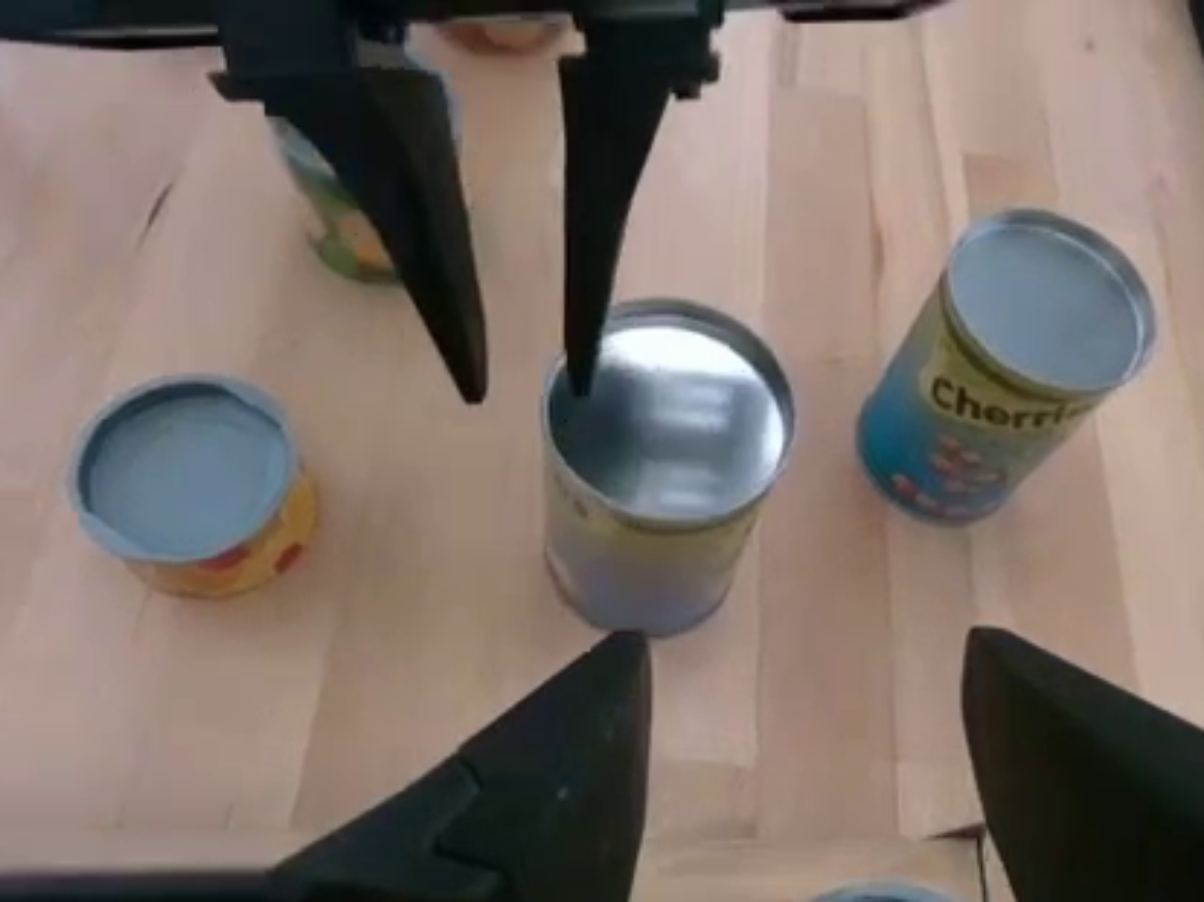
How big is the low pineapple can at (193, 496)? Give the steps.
Physical size: about 7.0 cm
Endpoints: (146, 385), (235, 594)
Apparent size = sqrt((235 - 146)^2 + (594 - 385)^2) = 227 px
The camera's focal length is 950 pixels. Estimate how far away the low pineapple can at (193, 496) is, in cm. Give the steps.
Distance from the camera = focal length * physical size / apparent size = 950 * 7.0 / 227 = 29.3 cm
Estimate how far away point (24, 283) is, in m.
0.336
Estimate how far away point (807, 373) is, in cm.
37.8
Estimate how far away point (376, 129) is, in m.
0.182
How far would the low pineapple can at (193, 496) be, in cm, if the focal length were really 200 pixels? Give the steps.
Distance from the camera = focal length * physical size / apparent size = 200 * 7.0 / 227 = 6.2 cm
